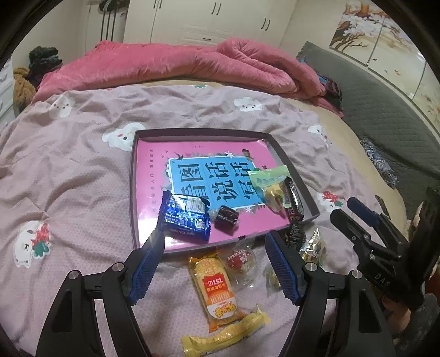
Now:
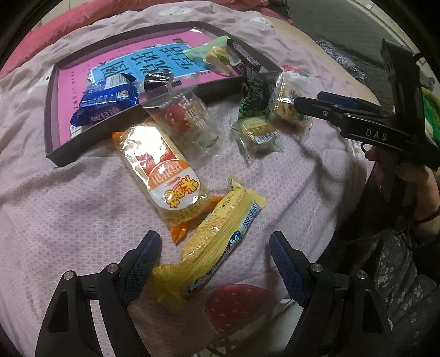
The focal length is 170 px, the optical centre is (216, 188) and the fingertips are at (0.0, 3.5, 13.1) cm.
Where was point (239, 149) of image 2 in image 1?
[266, 283]
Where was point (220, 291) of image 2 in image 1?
out of view
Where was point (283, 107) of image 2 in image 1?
[307, 257]
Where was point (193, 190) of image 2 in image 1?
[231, 310]
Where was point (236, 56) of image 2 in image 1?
[289, 197]
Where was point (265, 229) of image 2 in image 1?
[264, 337]
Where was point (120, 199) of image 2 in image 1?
[182, 298]
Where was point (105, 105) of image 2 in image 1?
[186, 229]
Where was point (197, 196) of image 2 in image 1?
[233, 313]
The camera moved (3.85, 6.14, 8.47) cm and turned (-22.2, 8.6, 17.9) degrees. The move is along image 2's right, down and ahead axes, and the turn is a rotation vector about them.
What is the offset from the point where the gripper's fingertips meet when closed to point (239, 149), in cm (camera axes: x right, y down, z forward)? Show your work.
In image 1: (266, 283)
Lens distortion: too large to triangulate
Estimated depth ≈ 15.9 cm
Right of the camera = (x - centre x) * depth / focal length = (239 - 216) * 15.9 / 170 = 2.2 cm
Down from the camera = (y - centre y) * depth / focal length = (149 - 188) * 15.9 / 170 = -3.6 cm
From the fingertips = (right, down, depth) - fingertips = (2.2, -3.6, 15.9) - (0.0, 3.5, 13.1) = (2.2, -7.1, 2.8) cm
Would the fingertips close on that exact spot? no
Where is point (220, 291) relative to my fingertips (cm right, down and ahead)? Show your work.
In image 1: out of view, so can't triangulate
Estimated depth ≈ 11.3 cm
Right of the camera ≈ 0.3 cm
Down from the camera ≈ 7.9 cm
From the fingertips = (right, down, depth) - fingertips = (0.3, 7.9, 11.3) - (0.0, 3.5, 13.1) = (0.3, 4.4, -1.8) cm
Would the fingertips close on that exact spot? no
